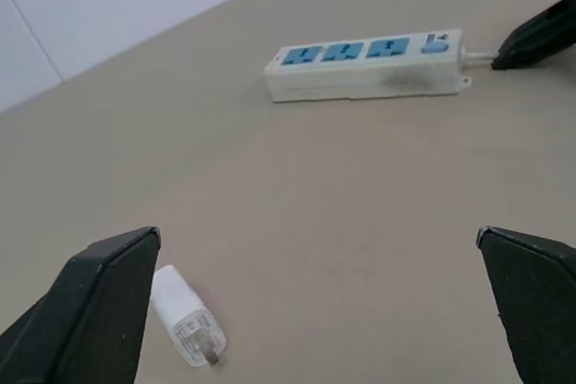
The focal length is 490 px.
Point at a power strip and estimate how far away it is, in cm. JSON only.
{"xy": [420, 64], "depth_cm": 39.2}
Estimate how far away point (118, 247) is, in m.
0.084
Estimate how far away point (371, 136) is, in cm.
37.6
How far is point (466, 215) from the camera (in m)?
0.290
